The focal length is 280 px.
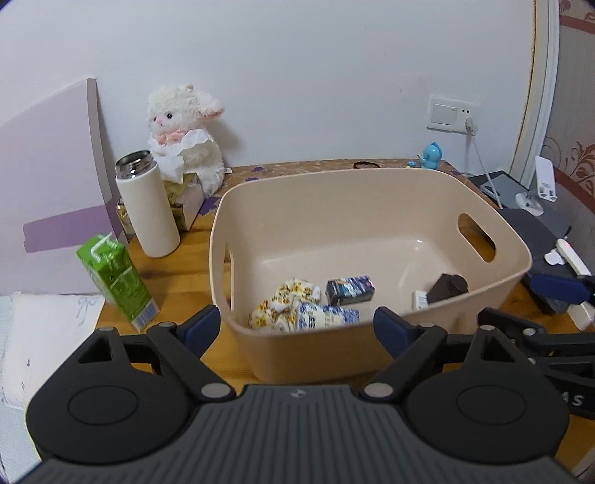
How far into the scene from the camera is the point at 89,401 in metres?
0.04

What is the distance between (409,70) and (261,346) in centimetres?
64.8

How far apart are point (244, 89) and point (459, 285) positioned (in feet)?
1.75

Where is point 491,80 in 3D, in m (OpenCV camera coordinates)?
(0.534, -0.446, 0.529)

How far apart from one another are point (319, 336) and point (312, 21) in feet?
1.90

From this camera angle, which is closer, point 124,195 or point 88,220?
point 124,195

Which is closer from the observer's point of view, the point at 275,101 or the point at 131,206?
the point at 131,206

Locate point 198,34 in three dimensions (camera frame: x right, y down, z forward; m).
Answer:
(-0.202, -0.422, 0.419)

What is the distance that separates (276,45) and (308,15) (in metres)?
0.10

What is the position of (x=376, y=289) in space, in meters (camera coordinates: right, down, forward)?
(0.097, 0.058, 0.333)

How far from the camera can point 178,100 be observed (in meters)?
0.42

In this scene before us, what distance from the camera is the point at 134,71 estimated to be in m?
0.44

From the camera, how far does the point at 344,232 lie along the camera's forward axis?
0.38 metres

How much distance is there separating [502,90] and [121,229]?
42.88 inches

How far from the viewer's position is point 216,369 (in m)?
0.26

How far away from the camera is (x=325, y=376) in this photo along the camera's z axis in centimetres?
22.4

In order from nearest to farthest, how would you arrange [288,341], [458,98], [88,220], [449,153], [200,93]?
1. [288,341]
2. [200,93]
3. [88,220]
4. [458,98]
5. [449,153]

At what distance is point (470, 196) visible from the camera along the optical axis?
0.967 ft

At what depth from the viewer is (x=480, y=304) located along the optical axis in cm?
19.3

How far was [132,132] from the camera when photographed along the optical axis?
526 millimetres

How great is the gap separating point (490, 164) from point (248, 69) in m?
0.76

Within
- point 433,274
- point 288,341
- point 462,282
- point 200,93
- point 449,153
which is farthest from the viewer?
point 449,153
